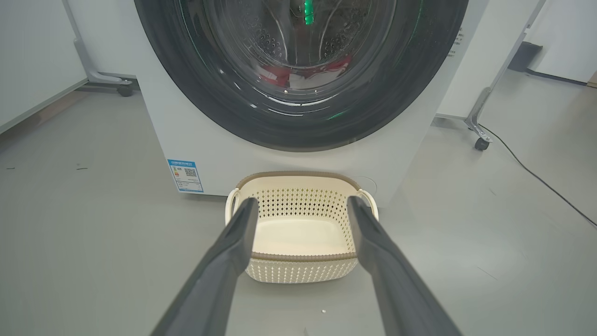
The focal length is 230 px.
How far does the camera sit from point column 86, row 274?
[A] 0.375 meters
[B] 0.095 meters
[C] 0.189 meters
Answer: A
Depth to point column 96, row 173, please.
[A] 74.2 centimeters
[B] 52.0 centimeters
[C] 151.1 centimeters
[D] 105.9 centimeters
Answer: B
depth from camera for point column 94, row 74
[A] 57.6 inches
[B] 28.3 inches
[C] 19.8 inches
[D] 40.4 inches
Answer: B
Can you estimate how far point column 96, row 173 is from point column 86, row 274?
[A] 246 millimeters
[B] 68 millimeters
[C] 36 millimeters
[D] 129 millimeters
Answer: A
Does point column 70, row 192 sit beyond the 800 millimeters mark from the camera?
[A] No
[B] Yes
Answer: A
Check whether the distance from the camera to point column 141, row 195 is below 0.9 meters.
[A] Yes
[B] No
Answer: A
